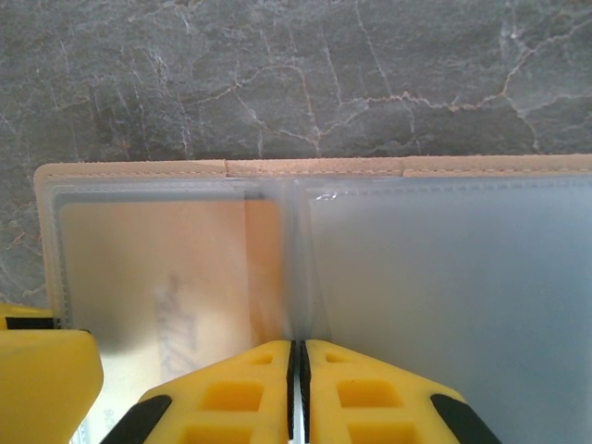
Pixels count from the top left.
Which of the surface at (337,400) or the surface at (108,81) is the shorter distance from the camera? the surface at (337,400)
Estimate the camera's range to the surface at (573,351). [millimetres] 73 mm
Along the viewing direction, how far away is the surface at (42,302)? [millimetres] 119 mm
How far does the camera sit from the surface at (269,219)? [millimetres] 86 mm
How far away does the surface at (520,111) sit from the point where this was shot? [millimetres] 73 mm
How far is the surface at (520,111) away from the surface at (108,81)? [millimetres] 102 mm
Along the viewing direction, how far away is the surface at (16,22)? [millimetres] 105 mm
